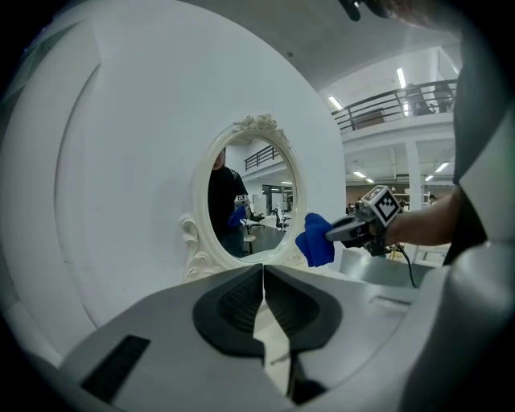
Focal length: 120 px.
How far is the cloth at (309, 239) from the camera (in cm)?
30.2
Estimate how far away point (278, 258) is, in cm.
56.2
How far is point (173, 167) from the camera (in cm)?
34.8
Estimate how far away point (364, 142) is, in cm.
208.3
